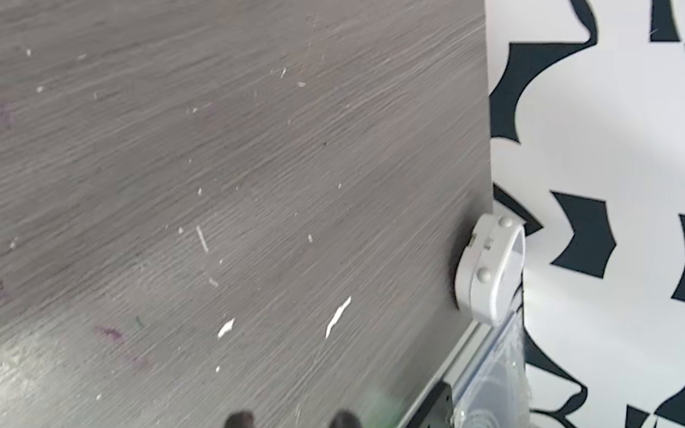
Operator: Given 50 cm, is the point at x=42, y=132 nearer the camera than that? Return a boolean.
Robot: true
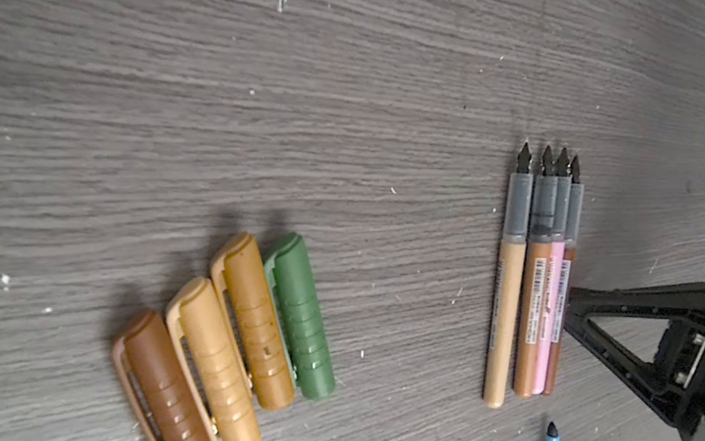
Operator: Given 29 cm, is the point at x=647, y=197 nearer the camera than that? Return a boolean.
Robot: false
